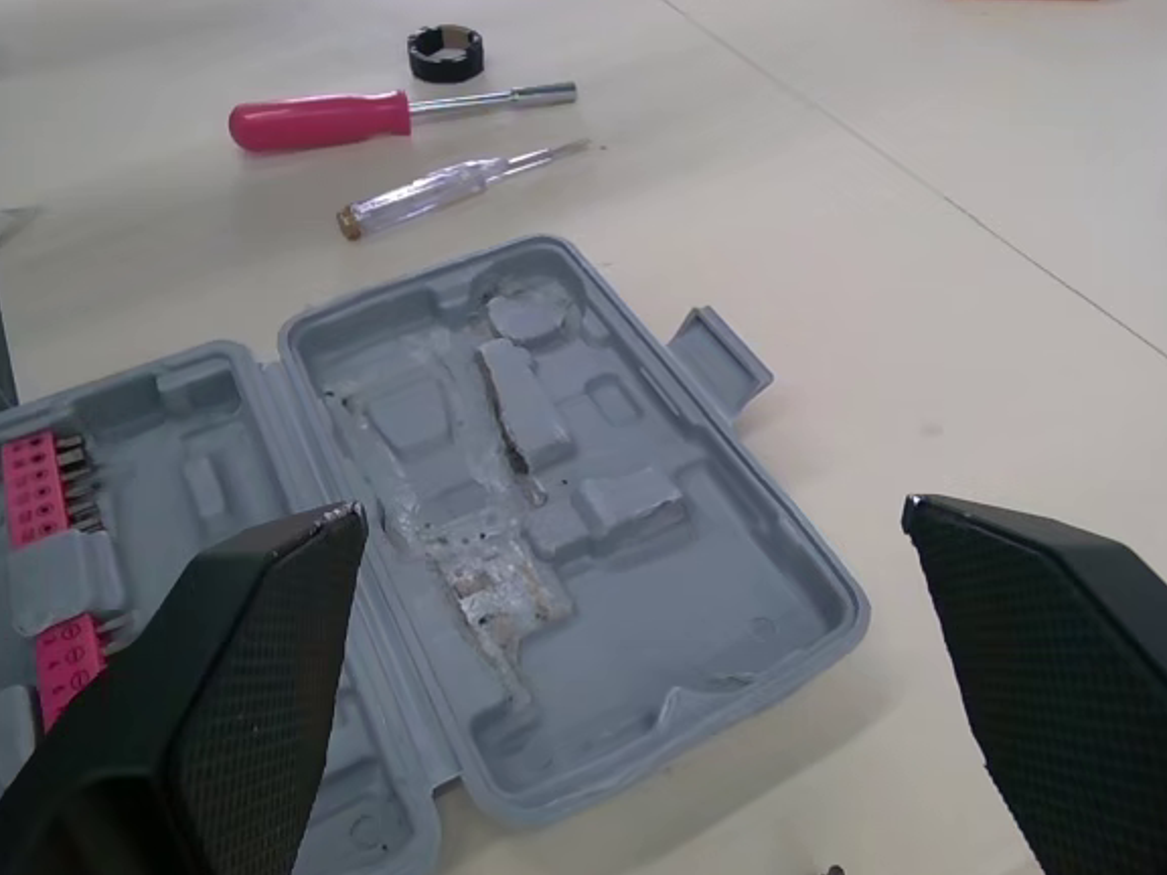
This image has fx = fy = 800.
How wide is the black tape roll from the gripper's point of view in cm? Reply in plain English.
To fit around the black tape roll, the fingers should spread 4.0 cm.
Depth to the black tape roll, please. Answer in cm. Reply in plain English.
The estimated depth of the black tape roll from the camera is 43.9 cm.
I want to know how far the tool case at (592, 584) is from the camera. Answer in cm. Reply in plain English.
The camera's distance to the tool case at (592, 584) comes out to 24.2 cm.
